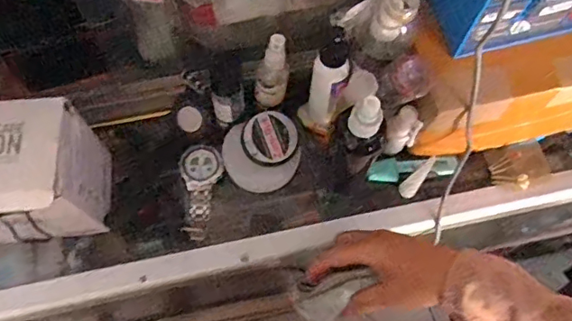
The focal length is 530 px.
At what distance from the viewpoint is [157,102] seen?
602 millimetres

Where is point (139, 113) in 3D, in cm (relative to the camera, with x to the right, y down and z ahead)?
(-16.6, -5.4, 60.1)

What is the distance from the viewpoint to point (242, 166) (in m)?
0.58

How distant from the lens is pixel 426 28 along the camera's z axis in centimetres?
49.5

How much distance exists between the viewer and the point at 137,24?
559 mm

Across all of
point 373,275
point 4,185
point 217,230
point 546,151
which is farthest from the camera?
point 217,230

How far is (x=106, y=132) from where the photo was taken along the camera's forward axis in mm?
593

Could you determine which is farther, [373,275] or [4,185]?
[373,275]

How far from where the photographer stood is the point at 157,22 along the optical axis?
55.7 cm

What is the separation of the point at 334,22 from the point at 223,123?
6.66 inches

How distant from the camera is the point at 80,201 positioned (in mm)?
472

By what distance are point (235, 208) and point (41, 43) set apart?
32.8 cm

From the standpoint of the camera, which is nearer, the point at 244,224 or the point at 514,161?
the point at 514,161

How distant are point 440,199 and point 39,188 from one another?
1.299 ft

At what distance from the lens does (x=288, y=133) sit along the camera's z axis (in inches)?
22.14

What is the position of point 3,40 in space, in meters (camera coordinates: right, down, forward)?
(-0.284, -0.121, 0.533)

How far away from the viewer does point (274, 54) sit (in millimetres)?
531

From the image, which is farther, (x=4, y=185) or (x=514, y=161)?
(x=514, y=161)

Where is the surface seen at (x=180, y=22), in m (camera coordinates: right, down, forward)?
(-0.107, -0.141, 0.542)

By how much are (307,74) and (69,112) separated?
0.25 metres

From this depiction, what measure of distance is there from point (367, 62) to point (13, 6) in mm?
355

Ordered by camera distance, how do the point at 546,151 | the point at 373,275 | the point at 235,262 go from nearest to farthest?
the point at 373,275, the point at 235,262, the point at 546,151

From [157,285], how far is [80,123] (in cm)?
18.0
